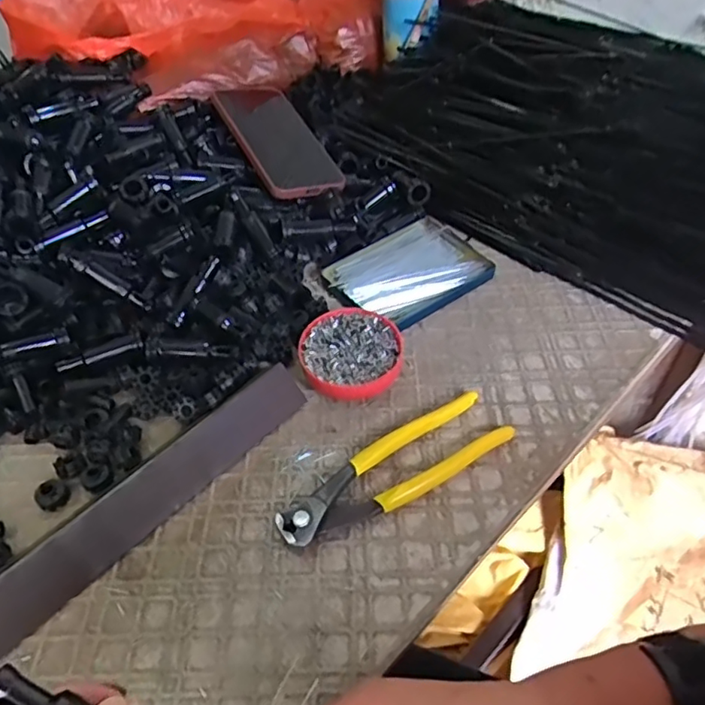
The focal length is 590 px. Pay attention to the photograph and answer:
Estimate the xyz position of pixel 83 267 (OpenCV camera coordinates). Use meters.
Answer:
(-0.217, -0.068, 0.476)

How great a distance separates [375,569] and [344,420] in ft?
0.36

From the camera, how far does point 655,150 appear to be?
0.57 m

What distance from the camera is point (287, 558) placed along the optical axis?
35.5cm

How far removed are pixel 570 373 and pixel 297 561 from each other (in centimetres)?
24.5

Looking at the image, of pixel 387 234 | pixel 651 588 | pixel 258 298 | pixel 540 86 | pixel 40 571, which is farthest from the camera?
pixel 651 588

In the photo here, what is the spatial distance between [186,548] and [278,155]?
0.46 meters

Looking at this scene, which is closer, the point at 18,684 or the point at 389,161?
the point at 18,684

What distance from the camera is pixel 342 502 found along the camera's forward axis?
380 millimetres

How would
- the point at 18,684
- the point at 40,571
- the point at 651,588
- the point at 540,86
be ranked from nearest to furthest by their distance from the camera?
the point at 18,684 → the point at 40,571 → the point at 540,86 → the point at 651,588

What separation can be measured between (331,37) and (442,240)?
14.46 inches

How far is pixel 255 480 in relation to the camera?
1.292 feet

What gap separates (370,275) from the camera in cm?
53.1

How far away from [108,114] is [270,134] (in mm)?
170

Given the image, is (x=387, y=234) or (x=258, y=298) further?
(x=387, y=234)

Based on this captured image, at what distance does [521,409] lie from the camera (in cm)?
42.5

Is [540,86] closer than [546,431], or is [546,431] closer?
[546,431]

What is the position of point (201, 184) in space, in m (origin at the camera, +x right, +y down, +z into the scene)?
(-0.142, -0.158, 0.557)

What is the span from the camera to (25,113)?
0.56m

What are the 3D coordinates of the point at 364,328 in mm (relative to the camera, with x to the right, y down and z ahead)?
(9, -19, 459)

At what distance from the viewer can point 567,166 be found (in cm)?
57.2

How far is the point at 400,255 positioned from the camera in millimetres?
548

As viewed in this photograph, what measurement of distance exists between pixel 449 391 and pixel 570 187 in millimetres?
254
